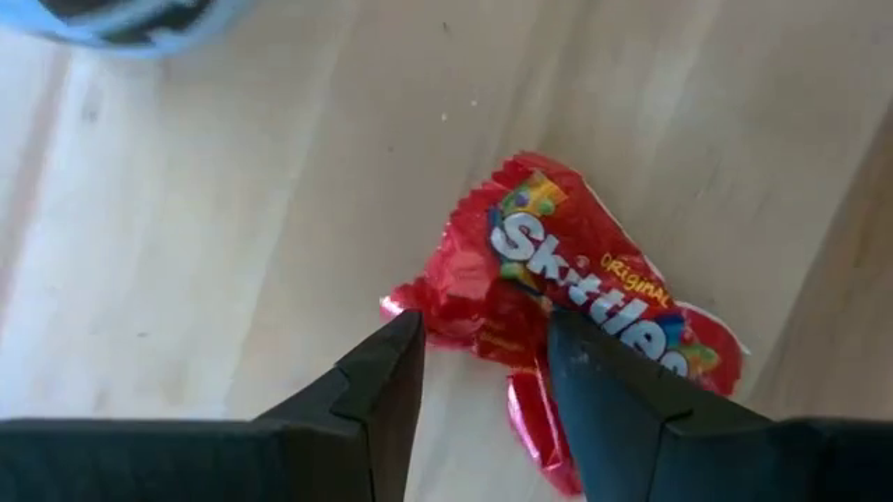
Centering the claw on the shiny red candy packet at (x=537, y=251) means moving it 1.1 centimetres right and 2.0 centimetres up.
